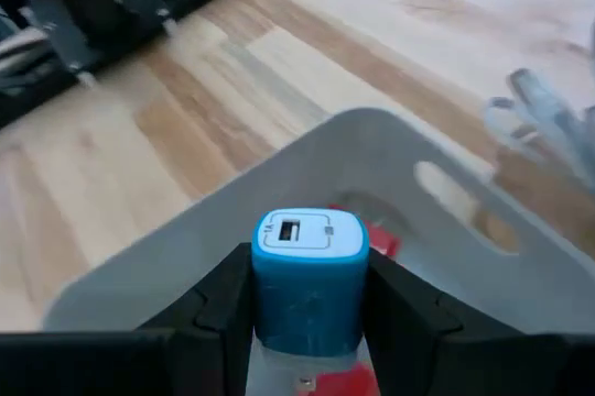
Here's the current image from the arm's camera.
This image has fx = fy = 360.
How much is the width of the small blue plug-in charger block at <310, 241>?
2.5 centimeters
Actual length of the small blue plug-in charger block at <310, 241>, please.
3.7 centimeters
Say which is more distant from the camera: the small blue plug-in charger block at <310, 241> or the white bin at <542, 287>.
The white bin
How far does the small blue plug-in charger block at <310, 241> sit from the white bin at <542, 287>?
12.1 centimeters
